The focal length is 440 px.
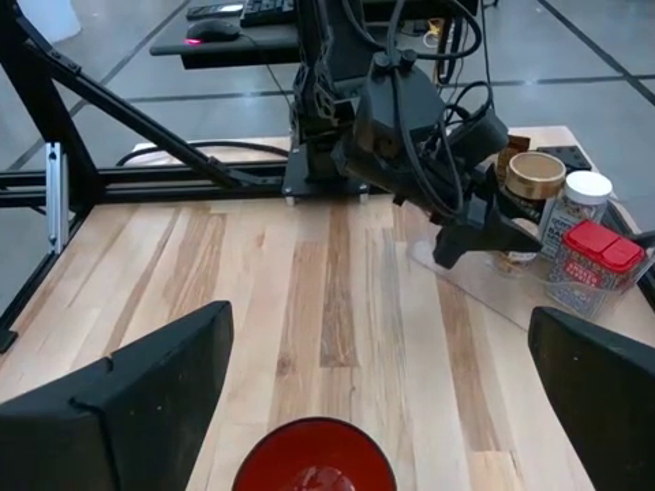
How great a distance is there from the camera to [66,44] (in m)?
3.916

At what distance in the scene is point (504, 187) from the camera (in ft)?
1.673

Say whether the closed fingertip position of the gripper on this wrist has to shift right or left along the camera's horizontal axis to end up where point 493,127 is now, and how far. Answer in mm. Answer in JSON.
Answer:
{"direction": "right", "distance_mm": 133}

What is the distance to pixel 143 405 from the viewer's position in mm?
69

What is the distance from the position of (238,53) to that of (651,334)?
3.150 feet

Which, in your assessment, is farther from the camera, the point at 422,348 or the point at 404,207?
the point at 404,207

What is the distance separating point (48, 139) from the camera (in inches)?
24.30

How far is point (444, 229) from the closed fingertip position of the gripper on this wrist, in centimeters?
28.7

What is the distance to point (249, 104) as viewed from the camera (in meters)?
2.937

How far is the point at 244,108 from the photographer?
2891 millimetres

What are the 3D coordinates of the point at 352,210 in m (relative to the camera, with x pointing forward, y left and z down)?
(0.632, -0.037, -0.049)

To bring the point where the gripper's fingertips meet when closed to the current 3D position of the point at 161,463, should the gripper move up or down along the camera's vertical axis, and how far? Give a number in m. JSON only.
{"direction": "down", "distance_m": 0.017}

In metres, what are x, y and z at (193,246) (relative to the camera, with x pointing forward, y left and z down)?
(0.605, 0.181, 0.001)

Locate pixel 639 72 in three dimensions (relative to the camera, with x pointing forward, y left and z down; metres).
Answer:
(2.933, -2.131, -1.179)

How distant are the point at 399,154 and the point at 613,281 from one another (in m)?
0.242

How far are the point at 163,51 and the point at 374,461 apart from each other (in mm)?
1018

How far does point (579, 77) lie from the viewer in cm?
295.5

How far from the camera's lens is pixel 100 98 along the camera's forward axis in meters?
0.581

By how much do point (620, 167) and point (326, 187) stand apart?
2137 millimetres

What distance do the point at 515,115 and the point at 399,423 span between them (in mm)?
2641

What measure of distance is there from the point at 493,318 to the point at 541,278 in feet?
0.264

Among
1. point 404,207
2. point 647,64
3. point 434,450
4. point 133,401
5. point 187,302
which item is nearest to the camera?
point 133,401

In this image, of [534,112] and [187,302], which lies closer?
[187,302]

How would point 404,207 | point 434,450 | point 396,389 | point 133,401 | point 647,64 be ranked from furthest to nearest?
1. point 647,64
2. point 404,207
3. point 396,389
4. point 434,450
5. point 133,401

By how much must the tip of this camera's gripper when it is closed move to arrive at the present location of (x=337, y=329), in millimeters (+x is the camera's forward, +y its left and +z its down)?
(374, 3, 72)

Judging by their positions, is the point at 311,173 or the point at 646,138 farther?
the point at 646,138

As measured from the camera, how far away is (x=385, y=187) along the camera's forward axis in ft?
1.417
